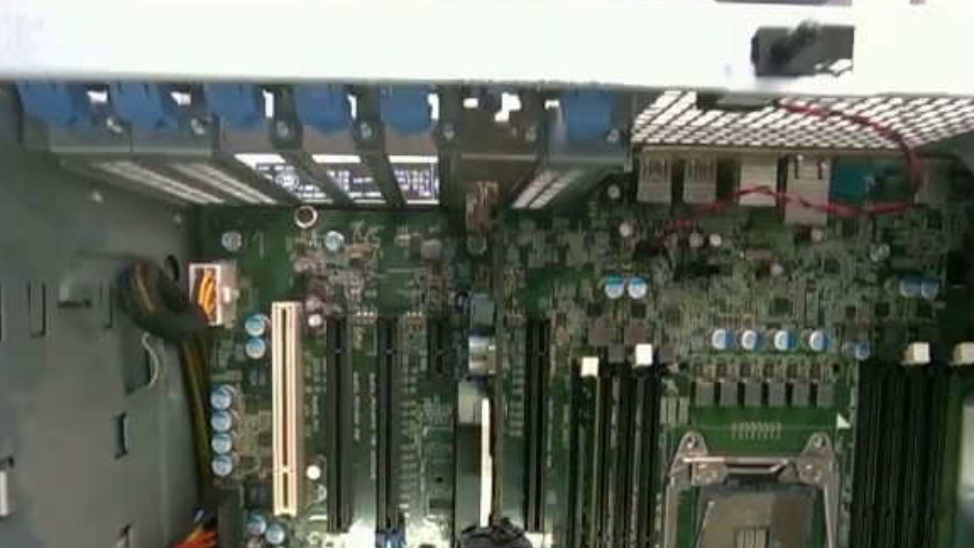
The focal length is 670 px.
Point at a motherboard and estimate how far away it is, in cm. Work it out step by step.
Location: (633, 391)
Opposite edges: (212, 398), (946, 417)
Apparent size = √((946 - 212)² + (417 - 398)²) = 734 px
True size ≈ 31.0 cm
Depth = focal length · true size / apparent size = 670 · 31.0 / 734 = 28.3 cm
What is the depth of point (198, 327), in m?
0.229
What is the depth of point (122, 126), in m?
0.161
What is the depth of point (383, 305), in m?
0.276
